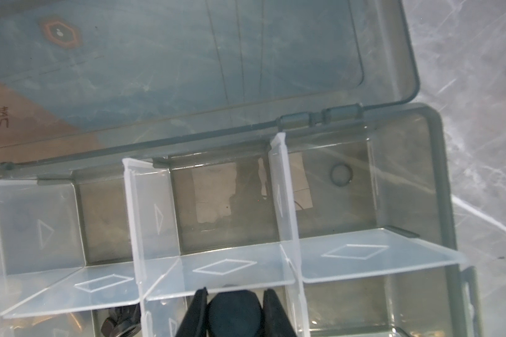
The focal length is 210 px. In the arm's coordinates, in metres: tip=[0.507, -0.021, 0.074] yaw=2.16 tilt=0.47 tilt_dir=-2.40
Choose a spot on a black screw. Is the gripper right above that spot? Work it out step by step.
Black screw: pixel (234, 320)
Going straight down, the gripper lands at: (234, 301)
Error right in the picture ≈ 0.003 m
Error up in the picture ≈ 0.006 m (measured parallel to the ground, though from here the point appears below the landing spot)
Picture right, in the arm's axes = (cos(yaw), sin(yaw)) = (cos(2.16), sin(2.16)) = (-0.556, 0.831)
Picture up, in the arm's axes = (-sin(yaw), cos(yaw)) = (-0.831, -0.556)
Move = error right · picture right + error up · picture up = 0.003 · (-0.556, 0.831) + 0.006 · (-0.831, -0.556) = (-0.007, -0.001) m
Target = tip + move = (0.507, -0.021) + (-0.007, -0.001) = (0.500, -0.022) m
Length of the move = √((-0.007)² + (-0.001)²) = 0.007 m
Lined up (within 0.02 m)? 0.007 < 0.02, so yes
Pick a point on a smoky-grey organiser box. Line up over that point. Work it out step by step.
Smoky-grey organiser box: pixel (435, 181)
Going straight down, the gripper lands at: (234, 301)
Error right in the picture ≈ 0.095 m
Error up in the picture ≈ 0.051 m
Picture right, in the arm's axes = (cos(yaw), sin(yaw)) = (cos(2.16), sin(2.16)) = (-0.556, 0.831)
Picture up, in the arm's axes = (-sin(yaw), cos(yaw)) = (-0.831, -0.556)
Move = error right · picture right + error up · picture up = 0.095 · (-0.556, 0.831) + 0.051 · (-0.831, -0.556) = (-0.095, 0.051) m
Target = tip + move = (0.507, -0.021) + (-0.095, 0.051) = (0.412, 0.030) m
Length of the move = √((-0.095)² + 0.051²) = 0.108 m
Lined up to begin with (within 0.02 m)? 0.108 ≥ 0.02, so no
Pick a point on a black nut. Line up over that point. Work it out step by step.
Black nut: pixel (120, 329)
Going straight down, the gripper lands at: (234, 301)
Error right in the picture ≈ -0.078 m
Error up in the picture ≈ -0.041 m
Picture right, in the arm's axes = (cos(yaw), sin(yaw)) = (cos(2.16), sin(2.16)) = (-0.556, 0.831)
Picture up, in the arm's axes = (-sin(yaw), cos(yaw)) = (-0.831, -0.556)
Move = error right · picture right + error up · picture up = -0.078 · (-0.556, 0.831) + (-0.041) · (-0.831, -0.556) = (0.077, -0.042) m
Target = tip + move = (0.507, -0.021) + (0.077, -0.042) = (0.584, -0.063) m
Length of the move = √(0.077² + (-0.042)²) = 0.088 m
Lined up to begin with (within 0.02 m)? 0.088 ≥ 0.02, so no
